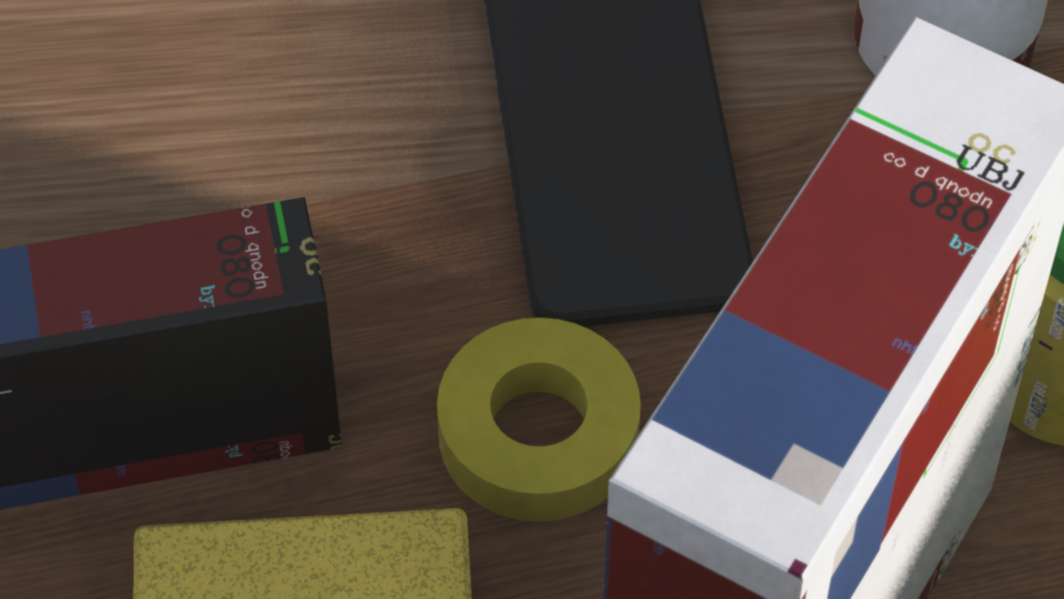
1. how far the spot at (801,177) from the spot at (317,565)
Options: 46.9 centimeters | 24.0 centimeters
24.0 centimeters
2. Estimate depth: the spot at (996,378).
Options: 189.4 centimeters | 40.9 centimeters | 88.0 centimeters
88.0 centimeters
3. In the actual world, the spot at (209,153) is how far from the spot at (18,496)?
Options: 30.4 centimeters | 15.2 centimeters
15.2 centimeters
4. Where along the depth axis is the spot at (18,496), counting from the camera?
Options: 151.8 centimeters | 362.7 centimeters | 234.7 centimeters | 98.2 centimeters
98.2 centimeters
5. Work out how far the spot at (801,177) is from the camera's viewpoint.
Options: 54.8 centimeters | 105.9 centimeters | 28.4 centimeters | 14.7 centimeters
105.9 centimeters
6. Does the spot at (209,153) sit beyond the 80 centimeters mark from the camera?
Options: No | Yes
Yes
